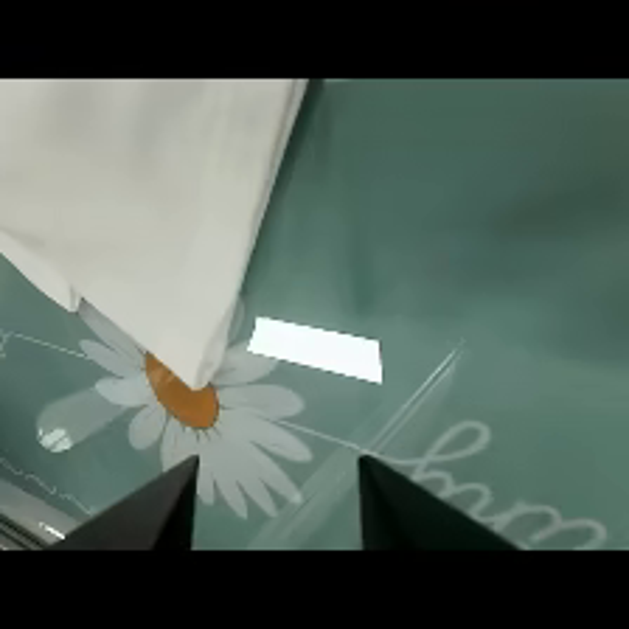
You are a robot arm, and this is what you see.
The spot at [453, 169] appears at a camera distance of 15.4cm.
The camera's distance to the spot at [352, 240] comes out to 18.2cm.
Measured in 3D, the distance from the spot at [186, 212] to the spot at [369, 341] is 7.6cm.
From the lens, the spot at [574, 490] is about 17.9cm away.
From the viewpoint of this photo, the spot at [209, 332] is 24.3cm away.
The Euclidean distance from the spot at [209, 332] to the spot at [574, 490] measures 13.3cm.
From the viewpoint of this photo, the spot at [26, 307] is 32.8cm away.
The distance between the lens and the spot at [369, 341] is 19.8cm.
